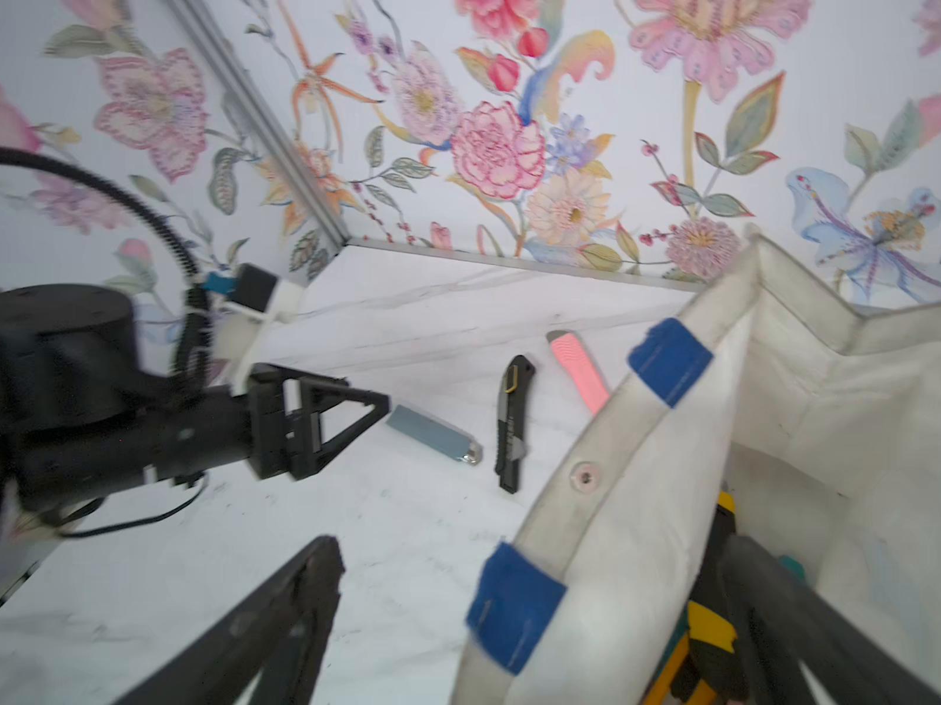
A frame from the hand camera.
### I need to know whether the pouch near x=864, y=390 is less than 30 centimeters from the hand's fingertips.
yes

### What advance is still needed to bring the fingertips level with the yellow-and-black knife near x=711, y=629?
approx. 9.4 centimeters

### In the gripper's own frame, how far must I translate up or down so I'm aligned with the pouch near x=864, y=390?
3.7 centimeters down

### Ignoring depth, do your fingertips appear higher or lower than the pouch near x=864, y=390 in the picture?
lower

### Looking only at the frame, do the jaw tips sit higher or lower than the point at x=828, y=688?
higher

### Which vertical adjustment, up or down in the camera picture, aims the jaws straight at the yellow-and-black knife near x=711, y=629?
down

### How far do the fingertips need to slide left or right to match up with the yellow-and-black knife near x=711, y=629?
12.1 centimeters to the right

